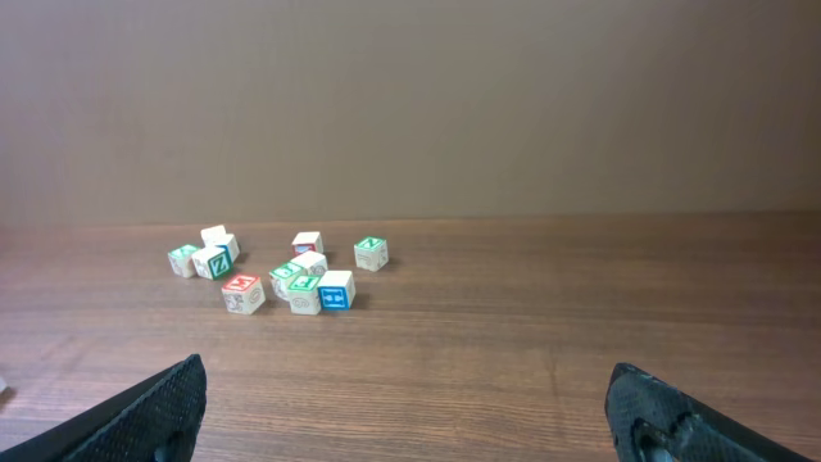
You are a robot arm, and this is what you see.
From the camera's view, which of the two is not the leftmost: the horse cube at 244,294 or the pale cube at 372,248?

the pale cube

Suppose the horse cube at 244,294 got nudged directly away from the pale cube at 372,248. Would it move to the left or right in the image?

left

